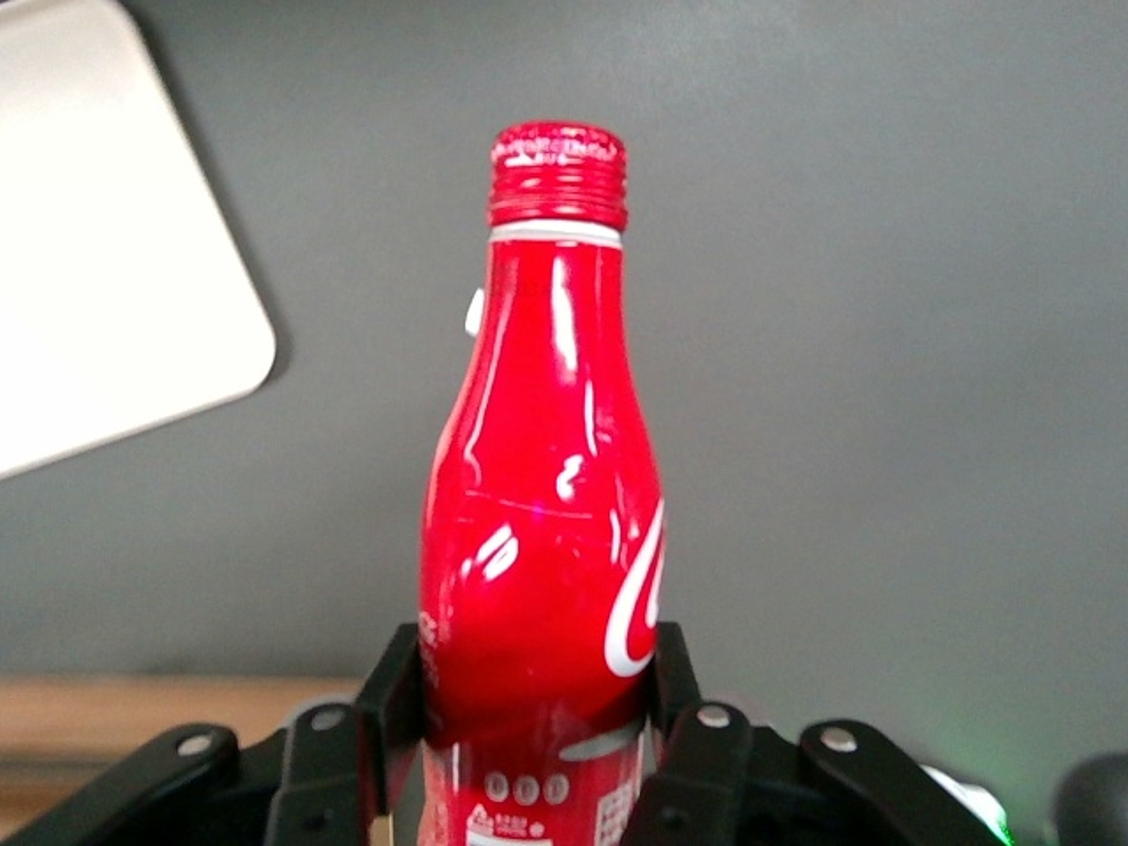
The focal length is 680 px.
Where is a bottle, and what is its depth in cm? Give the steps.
Pixel: (541, 510)
Opposite edges: (429, 483), (658, 484)
Size in the image = √((658 − 429)² + (484 − 483)²) = 229 px
Real size ≈ 4.3 cm
Distance = focal length × real size / size in the image = 680 × 4.3 / 229 = 12.8 cm
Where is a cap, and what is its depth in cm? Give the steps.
Pixel: (557, 168)
Opposite edges: (493, 171), (624, 177)
Size in the image = √((624 − 493)² + (177 − 171)²) = 131 px
Real size ≈ 2.4 cm
Distance = focal length × real size / size in the image = 680 × 2.4 / 131 = 12.5 cm
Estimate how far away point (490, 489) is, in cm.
11.9
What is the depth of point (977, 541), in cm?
55.0
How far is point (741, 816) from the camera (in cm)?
7.6
